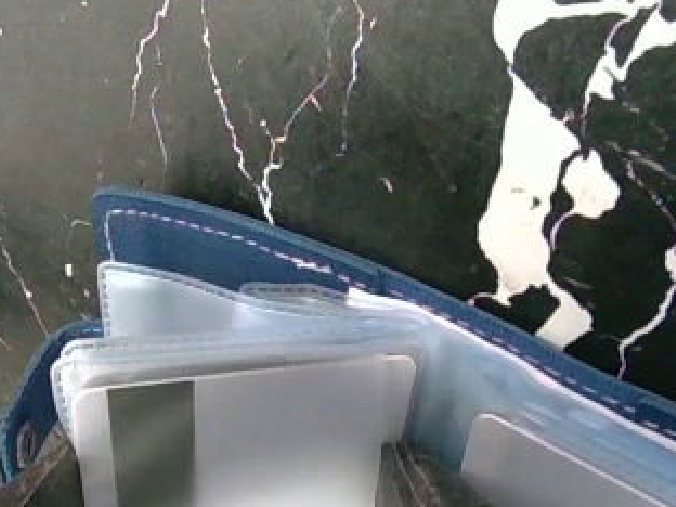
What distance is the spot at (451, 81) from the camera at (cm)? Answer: Approximately 11.9 centimeters
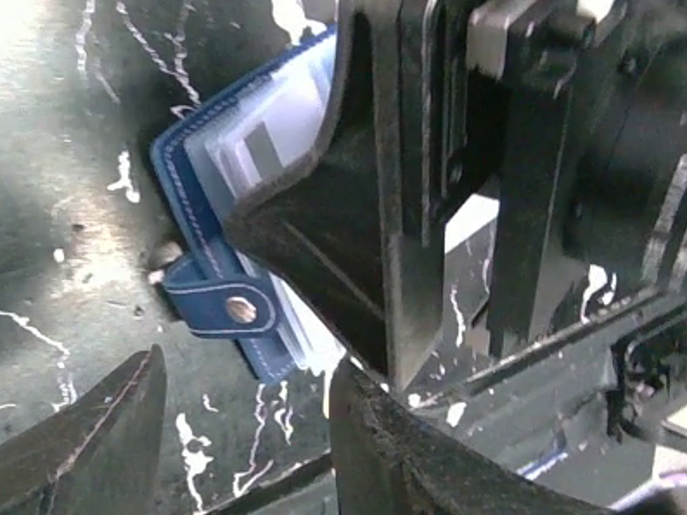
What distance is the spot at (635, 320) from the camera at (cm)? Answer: Approximately 41.5 centimeters
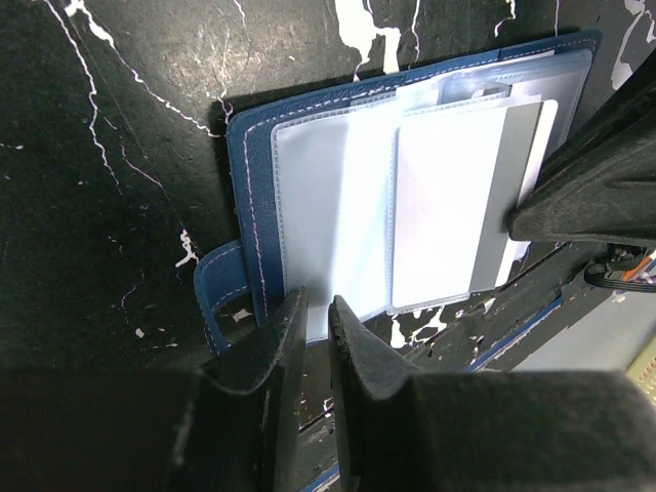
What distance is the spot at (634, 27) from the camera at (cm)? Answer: Approximately 17.7 centimeters
